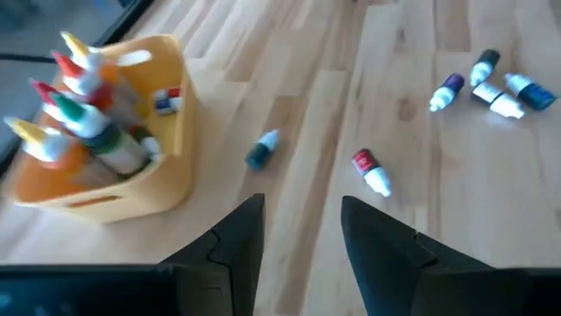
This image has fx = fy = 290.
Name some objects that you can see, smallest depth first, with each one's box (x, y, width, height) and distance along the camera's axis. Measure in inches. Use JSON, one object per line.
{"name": "orange squeeze bottle", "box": [4, 118, 115, 70], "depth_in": 9.4}
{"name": "yellow plastic basket", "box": [6, 35, 192, 188], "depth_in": 10.2}
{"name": "green squeeze bottle", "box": [50, 93, 101, 85], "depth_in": 10.3}
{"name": "red small bottle", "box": [352, 148, 39, 50], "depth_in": 10.6}
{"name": "blue small bottle", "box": [505, 74, 52, 37], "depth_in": 10.7}
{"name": "red cap squeeze bottle", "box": [53, 52, 93, 77], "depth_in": 11.2}
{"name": "purple small bottle", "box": [430, 73, 35, 38], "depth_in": 11.5}
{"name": "blue small bottle", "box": [245, 130, 35, 40], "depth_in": 11.7}
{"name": "black small bottle", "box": [470, 49, 31, 38], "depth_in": 11.9}

